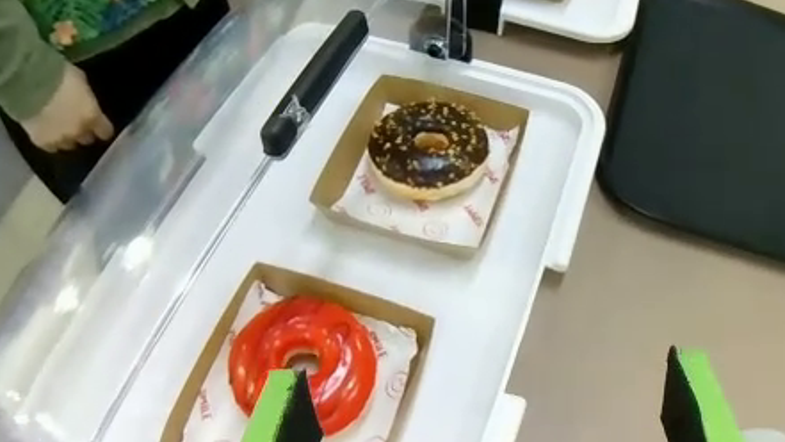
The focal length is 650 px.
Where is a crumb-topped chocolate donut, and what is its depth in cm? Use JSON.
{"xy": [429, 152], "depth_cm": 48.9}
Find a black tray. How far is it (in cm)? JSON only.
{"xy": [737, 145], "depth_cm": 54.2}
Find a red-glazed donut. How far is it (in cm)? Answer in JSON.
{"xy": [294, 327], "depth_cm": 38.7}
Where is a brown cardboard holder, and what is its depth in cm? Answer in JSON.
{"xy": [287, 282], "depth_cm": 42.3}
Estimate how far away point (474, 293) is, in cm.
44.5
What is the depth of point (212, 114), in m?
0.289
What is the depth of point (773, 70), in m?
0.610
